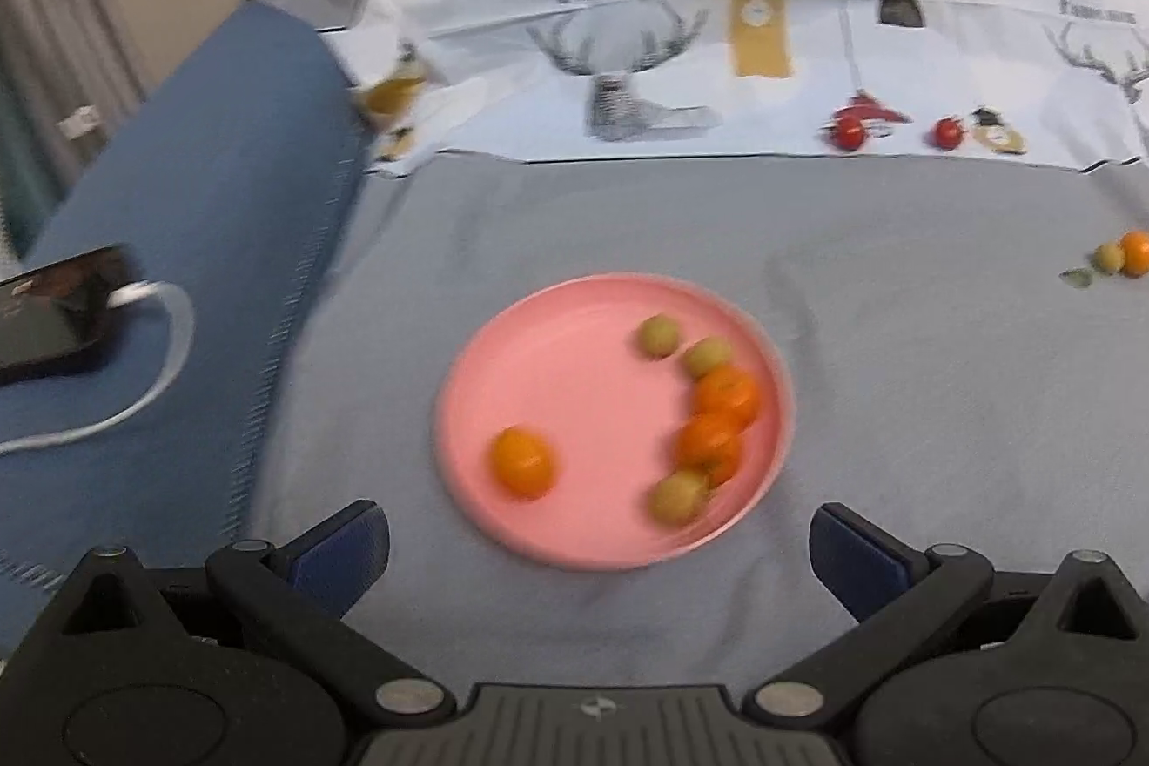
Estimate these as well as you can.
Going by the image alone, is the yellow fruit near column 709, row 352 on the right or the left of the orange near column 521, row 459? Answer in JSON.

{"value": "right"}

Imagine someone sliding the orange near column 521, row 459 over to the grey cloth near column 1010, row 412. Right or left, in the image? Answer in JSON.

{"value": "right"}

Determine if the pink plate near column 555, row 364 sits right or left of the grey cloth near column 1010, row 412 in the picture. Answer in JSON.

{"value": "left"}

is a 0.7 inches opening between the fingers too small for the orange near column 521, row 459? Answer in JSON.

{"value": true}

